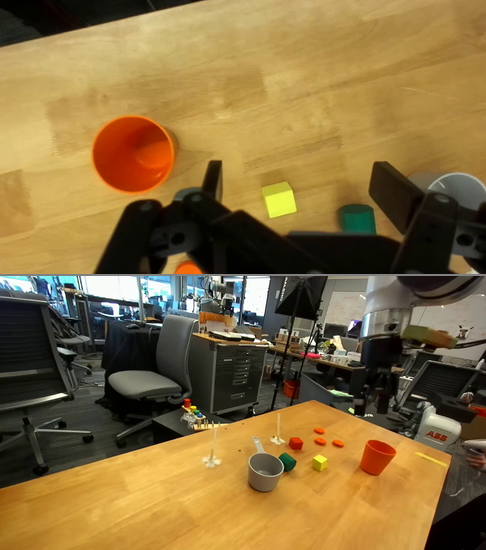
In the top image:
Tell me if the yellow cube @ (280, 200) would slide into a 0.01 metres opening without touching the sides.
A) Yes B) No

B

At what distance from the camera does the yellow cube @ (280, 200) appear?
A) 0.529 metres B) 0.841 metres C) 0.332 metres

C

